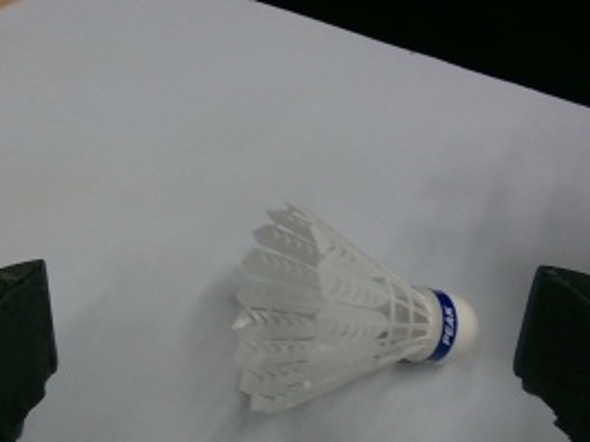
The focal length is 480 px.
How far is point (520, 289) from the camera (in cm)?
20.1
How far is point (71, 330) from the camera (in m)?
0.168
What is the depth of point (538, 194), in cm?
24.2
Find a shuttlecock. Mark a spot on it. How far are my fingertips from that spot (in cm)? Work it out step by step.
Where the fingertips would meet: pixel (284, 292), depth ≈ 11.2 cm
Shuttlecock: pixel (346, 315), depth ≈ 12.5 cm
Ahead = object depth - fingertip depth = 12.5 - 11.2 = 1.3 cm
Right of the fingertips ≈ 1.8 cm
Down from the fingertips ≈ 0.7 cm
Distance = sqrt(ahead^2 + right^2 + down^2) = sqrt(1.3^2 + 1.8^2 + 0.7^2) = 2.3 cm
